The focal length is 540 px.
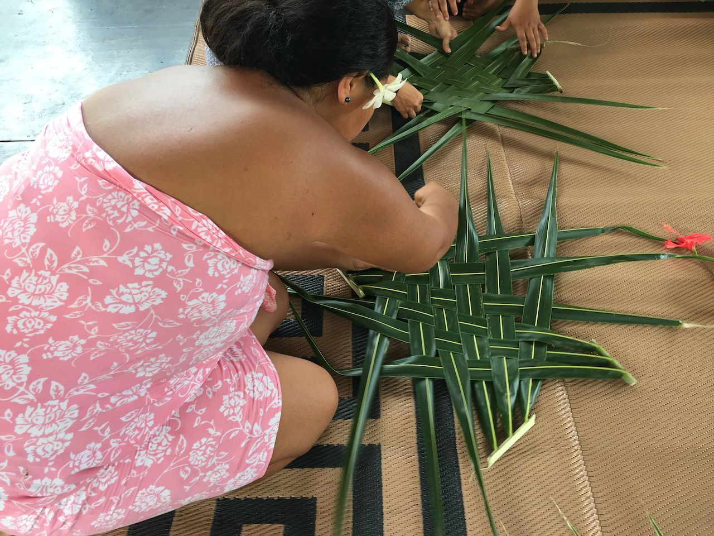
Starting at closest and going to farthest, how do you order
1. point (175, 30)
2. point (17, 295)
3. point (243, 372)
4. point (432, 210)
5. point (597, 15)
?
point (17, 295)
point (243, 372)
point (432, 210)
point (597, 15)
point (175, 30)

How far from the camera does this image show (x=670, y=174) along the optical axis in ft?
4.43

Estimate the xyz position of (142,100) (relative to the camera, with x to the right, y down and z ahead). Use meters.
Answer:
(-0.28, -0.22, 0.71)

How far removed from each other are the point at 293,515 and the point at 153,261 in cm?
54

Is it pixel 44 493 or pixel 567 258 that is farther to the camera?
pixel 567 258

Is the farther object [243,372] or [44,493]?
[243,372]

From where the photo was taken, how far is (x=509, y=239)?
121 centimetres

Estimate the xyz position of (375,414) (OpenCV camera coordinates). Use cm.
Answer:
(4, 29, 106)

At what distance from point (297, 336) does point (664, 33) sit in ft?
4.74

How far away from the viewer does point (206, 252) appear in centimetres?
72

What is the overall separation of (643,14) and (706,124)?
497 mm

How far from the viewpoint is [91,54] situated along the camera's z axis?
2041mm

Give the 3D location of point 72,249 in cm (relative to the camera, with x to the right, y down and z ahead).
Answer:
(-35, -2, 67)

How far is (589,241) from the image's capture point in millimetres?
1252

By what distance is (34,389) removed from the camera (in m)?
0.70

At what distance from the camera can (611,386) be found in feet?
3.46

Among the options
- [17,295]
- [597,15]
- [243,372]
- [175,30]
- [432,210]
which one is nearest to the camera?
[17,295]

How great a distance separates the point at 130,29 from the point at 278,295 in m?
1.57

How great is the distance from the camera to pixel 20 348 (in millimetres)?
680

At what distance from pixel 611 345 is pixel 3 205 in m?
1.08

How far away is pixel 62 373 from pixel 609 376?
927 mm

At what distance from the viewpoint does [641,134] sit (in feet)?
4.68

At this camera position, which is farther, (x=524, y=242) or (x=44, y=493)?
(x=524, y=242)
